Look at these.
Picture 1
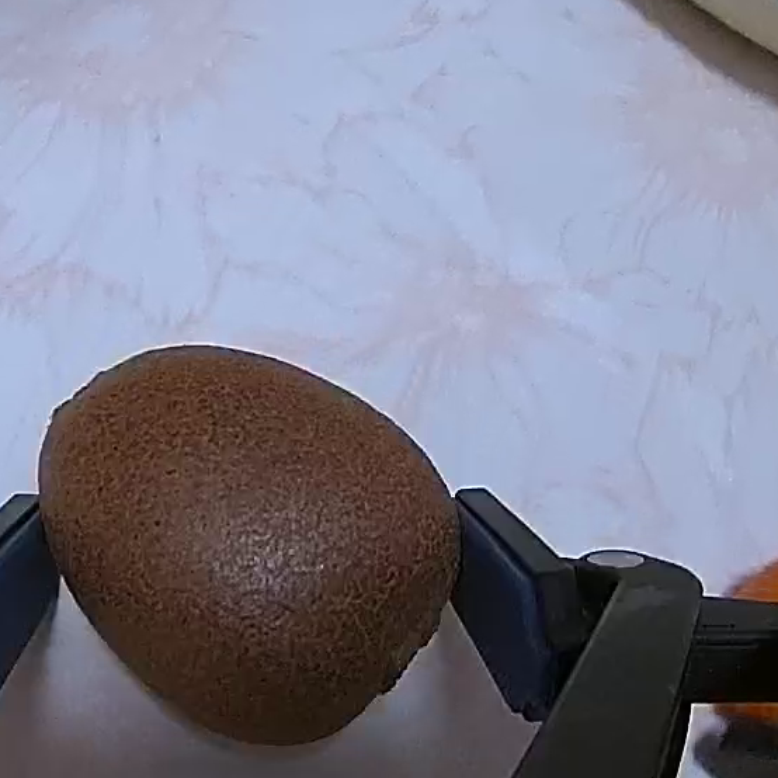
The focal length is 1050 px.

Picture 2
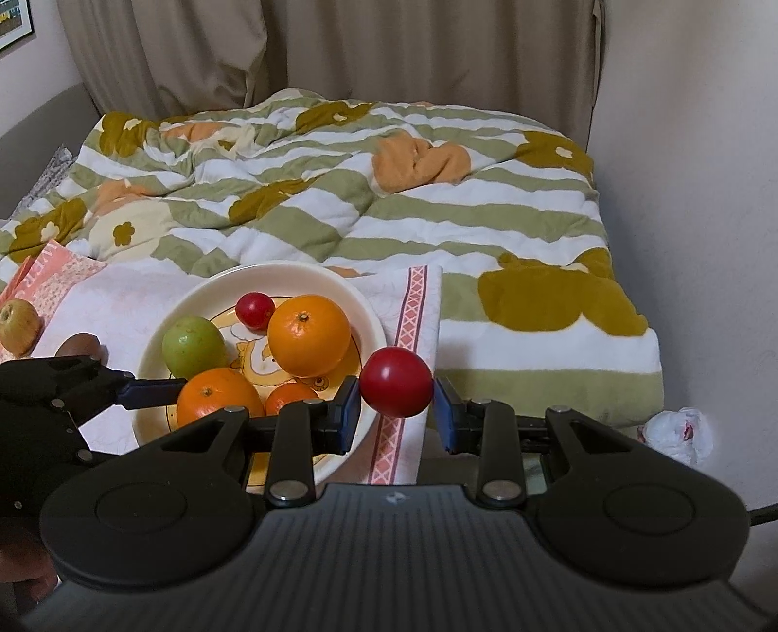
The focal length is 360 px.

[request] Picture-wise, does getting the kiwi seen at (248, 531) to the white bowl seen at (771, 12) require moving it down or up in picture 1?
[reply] up
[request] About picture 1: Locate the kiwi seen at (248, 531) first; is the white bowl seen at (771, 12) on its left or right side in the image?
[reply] right
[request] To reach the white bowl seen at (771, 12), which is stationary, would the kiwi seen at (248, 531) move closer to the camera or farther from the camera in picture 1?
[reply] farther
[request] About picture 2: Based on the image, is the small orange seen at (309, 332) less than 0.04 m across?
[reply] Nope
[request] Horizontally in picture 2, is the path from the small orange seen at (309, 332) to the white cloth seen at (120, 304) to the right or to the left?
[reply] left
